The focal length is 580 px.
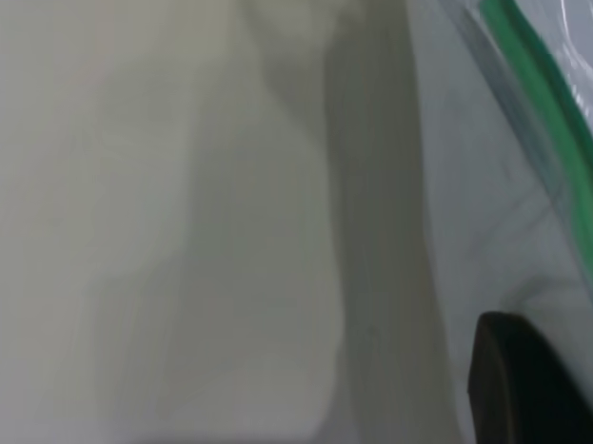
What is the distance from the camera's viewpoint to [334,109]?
217 mm

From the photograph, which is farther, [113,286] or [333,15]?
[333,15]

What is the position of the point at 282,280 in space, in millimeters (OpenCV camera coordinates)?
(-5, 19, 190)

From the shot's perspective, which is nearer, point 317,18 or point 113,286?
point 113,286

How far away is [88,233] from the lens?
0.613 feet

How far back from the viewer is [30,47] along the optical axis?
0.686 ft

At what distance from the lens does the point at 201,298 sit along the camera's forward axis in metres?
0.184

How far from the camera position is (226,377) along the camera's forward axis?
17.6cm

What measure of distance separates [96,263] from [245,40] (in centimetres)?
10.1

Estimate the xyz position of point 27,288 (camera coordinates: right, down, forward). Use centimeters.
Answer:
(-8.2, 2.0, 17.9)

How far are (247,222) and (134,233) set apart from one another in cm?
3.7

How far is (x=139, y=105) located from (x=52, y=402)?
0.101 metres

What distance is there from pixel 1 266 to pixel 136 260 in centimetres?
4.0

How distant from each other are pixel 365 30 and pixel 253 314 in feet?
0.403

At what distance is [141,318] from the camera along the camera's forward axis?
0.179m

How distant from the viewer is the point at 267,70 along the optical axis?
22.0 centimetres

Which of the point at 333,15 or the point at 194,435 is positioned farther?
the point at 333,15

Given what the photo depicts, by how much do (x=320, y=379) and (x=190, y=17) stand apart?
142 mm

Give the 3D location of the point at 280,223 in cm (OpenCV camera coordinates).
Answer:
(-0.5, 0.1, 19.7)

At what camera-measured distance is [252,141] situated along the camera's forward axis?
0.681ft

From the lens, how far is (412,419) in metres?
0.179
